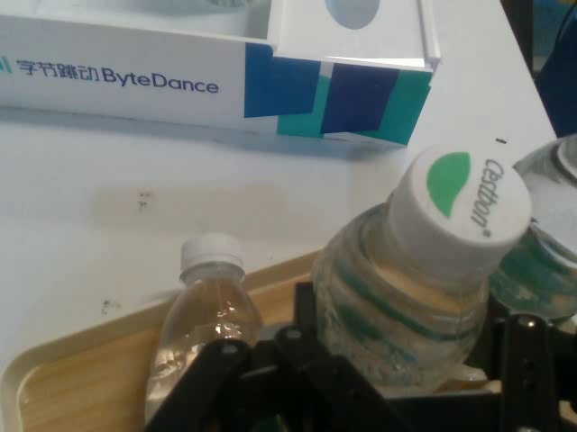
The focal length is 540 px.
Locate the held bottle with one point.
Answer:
(418,270)

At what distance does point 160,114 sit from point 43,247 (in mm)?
120

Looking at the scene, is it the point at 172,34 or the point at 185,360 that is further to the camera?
the point at 172,34

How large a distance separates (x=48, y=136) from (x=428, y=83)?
0.850ft

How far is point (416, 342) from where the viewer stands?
0.496 feet

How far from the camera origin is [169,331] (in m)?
0.262

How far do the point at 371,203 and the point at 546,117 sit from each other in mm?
177

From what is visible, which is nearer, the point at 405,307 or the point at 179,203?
the point at 405,307

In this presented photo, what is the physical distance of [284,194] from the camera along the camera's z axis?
1.225 feet

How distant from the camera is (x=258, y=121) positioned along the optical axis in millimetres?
388

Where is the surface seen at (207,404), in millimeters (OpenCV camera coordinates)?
(-16, 38, 109)

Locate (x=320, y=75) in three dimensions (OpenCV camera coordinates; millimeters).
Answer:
(20, -90, 348)

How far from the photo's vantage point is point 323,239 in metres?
0.356

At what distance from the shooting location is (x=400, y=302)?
0.146m

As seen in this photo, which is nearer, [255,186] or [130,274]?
[130,274]

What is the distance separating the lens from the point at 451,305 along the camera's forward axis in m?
0.147

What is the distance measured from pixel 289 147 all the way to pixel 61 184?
0.157 metres

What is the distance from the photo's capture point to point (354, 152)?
15.71 inches
